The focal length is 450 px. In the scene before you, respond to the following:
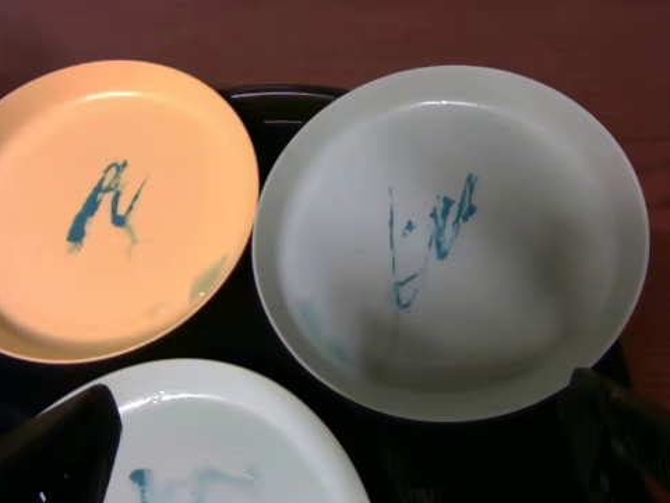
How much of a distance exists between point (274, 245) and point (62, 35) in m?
0.295

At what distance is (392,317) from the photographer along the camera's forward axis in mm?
219

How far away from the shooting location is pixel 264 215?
23.8 cm

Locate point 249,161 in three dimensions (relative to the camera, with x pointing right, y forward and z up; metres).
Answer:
(-0.048, 0.253, 0.050)

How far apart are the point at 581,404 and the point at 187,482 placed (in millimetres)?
173

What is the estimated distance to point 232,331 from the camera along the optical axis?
0.233 meters

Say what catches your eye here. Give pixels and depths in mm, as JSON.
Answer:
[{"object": "yellow plate", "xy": [92, 210], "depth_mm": 258}, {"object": "light blue plate", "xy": [208, 440], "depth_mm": 204}, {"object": "pale green plate", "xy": [451, 243], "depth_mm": 226}]

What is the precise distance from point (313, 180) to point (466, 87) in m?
0.096

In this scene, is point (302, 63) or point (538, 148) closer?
point (538, 148)

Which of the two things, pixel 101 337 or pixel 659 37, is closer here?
pixel 101 337

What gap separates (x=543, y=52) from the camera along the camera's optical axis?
31.2 cm

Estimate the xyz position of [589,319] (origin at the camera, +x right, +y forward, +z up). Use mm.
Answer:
(108, 193, -29)

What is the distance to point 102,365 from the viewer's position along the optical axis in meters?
0.227

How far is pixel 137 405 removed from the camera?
210 mm

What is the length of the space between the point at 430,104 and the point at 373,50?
10.5 centimetres

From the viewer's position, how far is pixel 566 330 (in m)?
0.197

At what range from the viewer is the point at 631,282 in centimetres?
18.6
